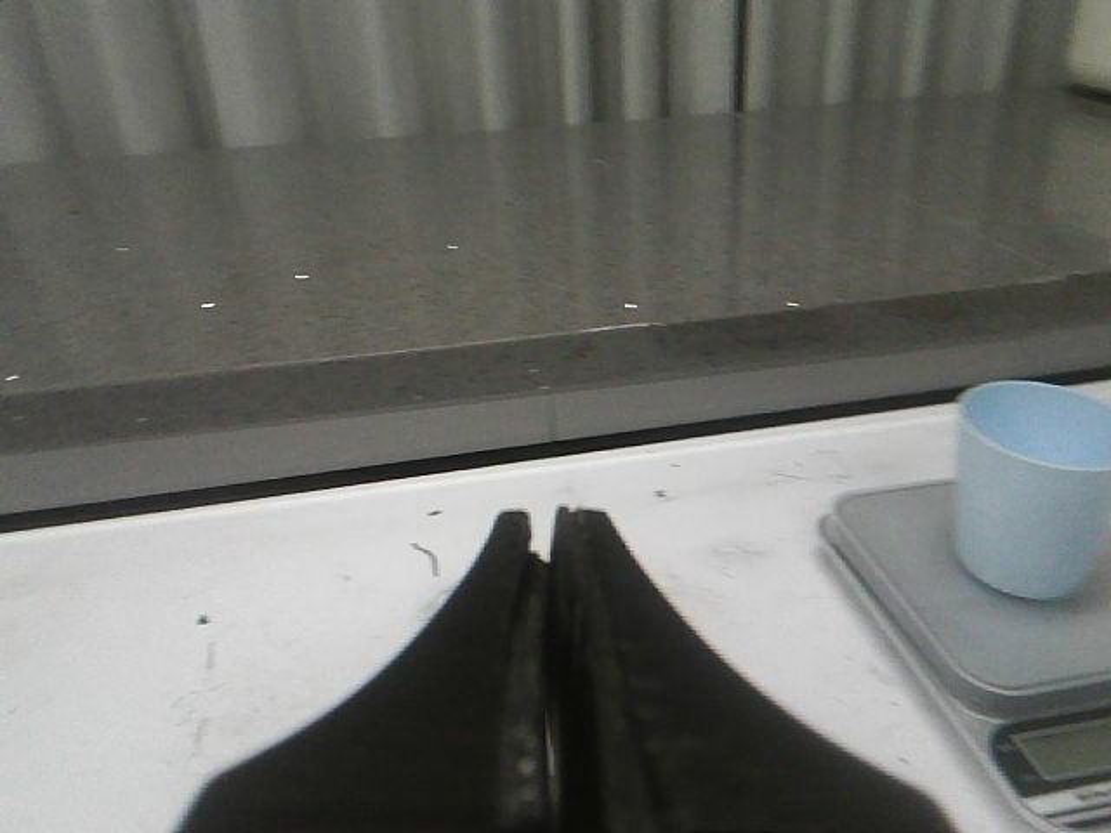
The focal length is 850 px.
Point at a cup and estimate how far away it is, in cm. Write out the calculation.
Pixel: (1032, 512)
Edges: (1032, 382), (1032, 597)
Apparent span = 597 - 382 = 215 px
Physical span ≈ 10.3 cm
Distance = focal length * physical span / apparent span = 850 * 10.3 / 215 = 40.7 cm
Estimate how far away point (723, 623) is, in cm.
45.0
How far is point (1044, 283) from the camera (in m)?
0.610
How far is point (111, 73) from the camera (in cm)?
94.9
